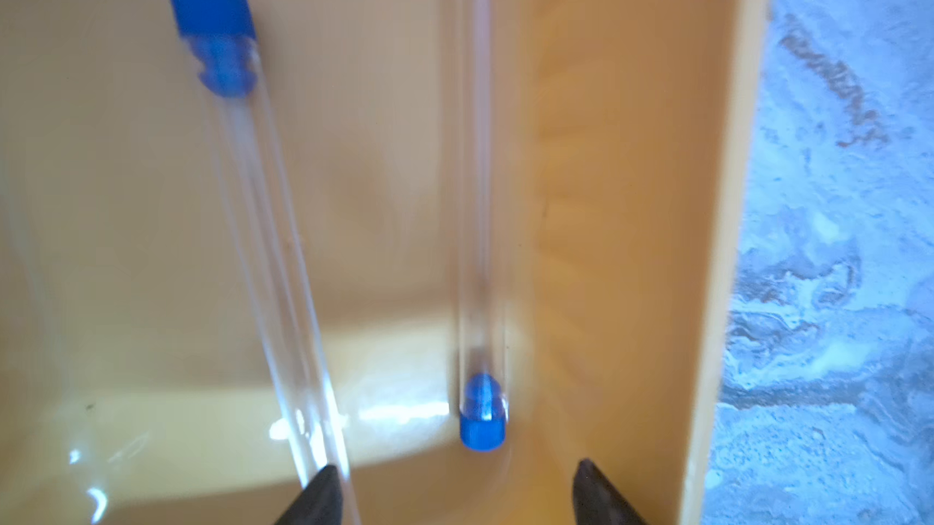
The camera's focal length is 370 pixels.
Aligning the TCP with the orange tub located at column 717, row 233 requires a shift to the right.
